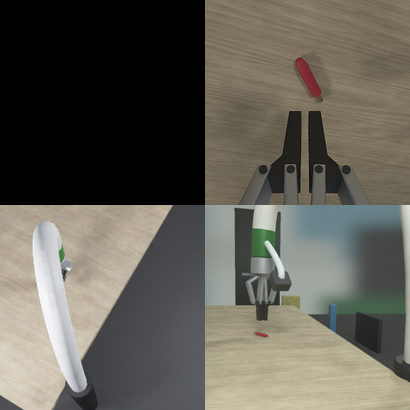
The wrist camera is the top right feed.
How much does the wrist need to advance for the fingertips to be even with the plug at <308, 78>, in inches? Projected onto the approach axis, the distance from the fingertips to the plug at <308, 78> comes to 1.2 in.
